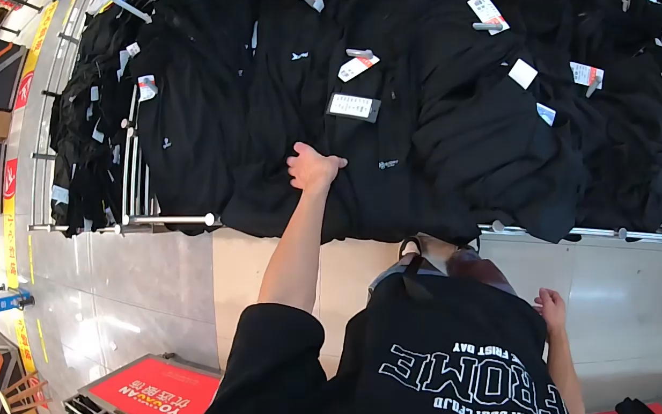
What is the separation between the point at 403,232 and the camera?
615 mm

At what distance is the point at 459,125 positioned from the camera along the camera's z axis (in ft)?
1.78

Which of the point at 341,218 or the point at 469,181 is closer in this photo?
the point at 469,181

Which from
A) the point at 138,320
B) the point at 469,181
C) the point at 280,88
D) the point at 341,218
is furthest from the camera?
the point at 138,320

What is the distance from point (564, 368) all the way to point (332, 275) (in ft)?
3.57

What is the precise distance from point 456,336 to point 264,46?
2.455 ft

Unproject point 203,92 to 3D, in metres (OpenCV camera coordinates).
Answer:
(-0.308, -0.281, 0.726)

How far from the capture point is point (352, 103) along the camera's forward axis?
0.65 m

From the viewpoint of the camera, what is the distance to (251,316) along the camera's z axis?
0.36 metres

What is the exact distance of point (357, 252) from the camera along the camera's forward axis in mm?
1408

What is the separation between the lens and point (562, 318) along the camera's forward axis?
1.667 feet

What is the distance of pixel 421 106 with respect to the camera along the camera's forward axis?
0.61m

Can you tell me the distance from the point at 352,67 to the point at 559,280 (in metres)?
1.25

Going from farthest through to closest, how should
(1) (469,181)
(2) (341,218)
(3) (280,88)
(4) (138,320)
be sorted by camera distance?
(4) (138,320)
(3) (280,88)
(2) (341,218)
(1) (469,181)

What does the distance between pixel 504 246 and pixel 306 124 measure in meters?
0.99

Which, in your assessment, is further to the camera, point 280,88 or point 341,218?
point 280,88

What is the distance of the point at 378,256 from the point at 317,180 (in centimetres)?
91.5

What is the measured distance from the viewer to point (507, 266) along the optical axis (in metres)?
1.27

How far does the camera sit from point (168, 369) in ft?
4.61

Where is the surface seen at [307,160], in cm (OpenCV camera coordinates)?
(-4.2, -8.2, 57.5)

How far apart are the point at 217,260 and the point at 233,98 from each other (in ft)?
3.42

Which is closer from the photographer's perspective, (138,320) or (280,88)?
(280,88)

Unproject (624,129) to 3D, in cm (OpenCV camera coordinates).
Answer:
(58.4, -18.0, 45.6)
